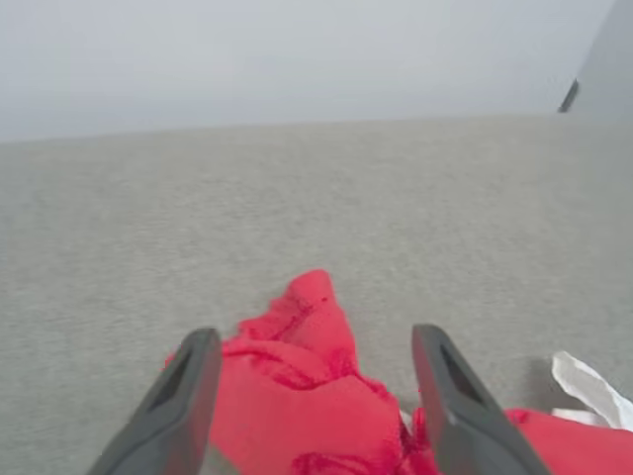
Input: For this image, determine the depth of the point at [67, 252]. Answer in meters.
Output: 0.316 m
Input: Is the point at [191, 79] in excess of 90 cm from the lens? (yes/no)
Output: No
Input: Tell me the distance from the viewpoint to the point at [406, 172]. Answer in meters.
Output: 0.390 m
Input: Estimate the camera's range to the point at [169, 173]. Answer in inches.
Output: 14.7 in
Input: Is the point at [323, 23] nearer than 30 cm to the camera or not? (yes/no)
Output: No
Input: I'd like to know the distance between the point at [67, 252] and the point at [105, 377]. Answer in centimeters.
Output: 9.8 cm
